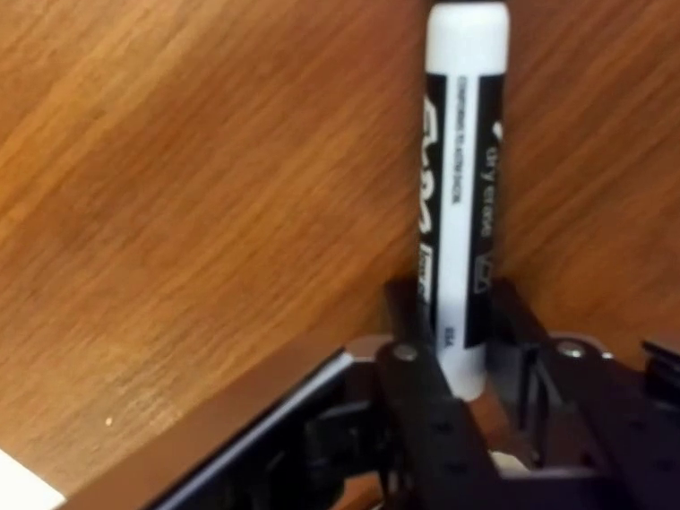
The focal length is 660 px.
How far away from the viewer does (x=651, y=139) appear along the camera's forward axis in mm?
149

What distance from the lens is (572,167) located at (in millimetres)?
152

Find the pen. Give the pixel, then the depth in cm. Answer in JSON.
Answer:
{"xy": [460, 195], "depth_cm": 13.9}

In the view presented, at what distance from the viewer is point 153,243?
0.541ft

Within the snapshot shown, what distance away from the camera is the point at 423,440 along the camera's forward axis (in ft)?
0.309

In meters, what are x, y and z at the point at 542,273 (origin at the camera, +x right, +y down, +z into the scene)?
(0.050, 0.005, 0.163)

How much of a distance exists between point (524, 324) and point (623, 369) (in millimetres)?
23

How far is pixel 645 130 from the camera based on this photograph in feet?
0.485

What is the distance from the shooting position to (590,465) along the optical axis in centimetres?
9.9

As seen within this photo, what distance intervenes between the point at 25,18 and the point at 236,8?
4.7 cm

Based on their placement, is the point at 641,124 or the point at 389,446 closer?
the point at 389,446

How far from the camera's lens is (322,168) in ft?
0.508

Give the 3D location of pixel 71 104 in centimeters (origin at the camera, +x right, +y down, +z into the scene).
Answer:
(-6.2, -3.5, 15.2)

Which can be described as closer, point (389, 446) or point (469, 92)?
point (389, 446)

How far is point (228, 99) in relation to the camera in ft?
0.491

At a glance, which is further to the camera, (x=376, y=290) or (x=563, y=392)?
(x=376, y=290)

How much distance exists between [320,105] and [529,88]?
0.153ft

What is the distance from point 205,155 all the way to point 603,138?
0.302 feet
